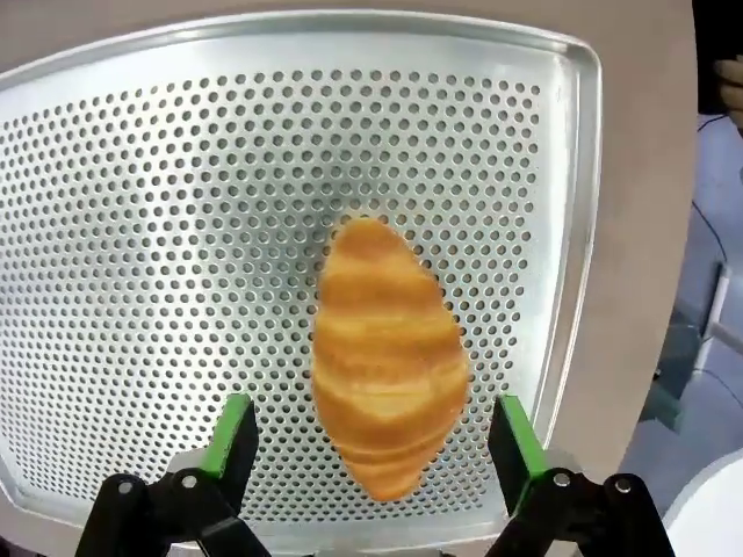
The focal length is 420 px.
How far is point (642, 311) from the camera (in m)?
0.211
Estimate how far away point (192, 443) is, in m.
0.214
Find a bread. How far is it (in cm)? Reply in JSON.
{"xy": [388, 352], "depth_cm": 15.5}
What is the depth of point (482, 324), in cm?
20.3
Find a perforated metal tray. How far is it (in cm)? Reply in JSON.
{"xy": [139, 232], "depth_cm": 17.4}
